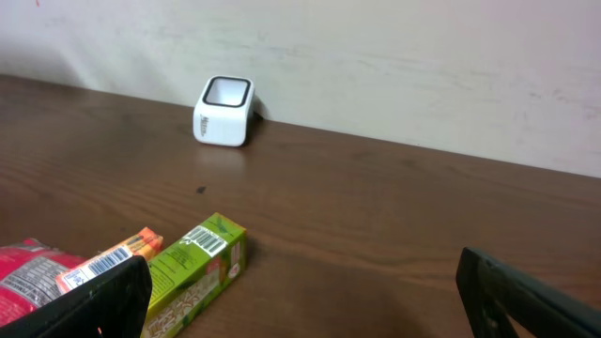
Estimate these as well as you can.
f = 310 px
Input: If the green box located at (x=197, y=267) were shoved to the left across the picture, would it head toward the edge or the middle?
Options: the edge | the middle
Output: the edge
Input: Suppose the image is mirrored across its vertical midline. Is the green box located at (x=197, y=267) then right or left of centre?
Options: left | right
Output: right
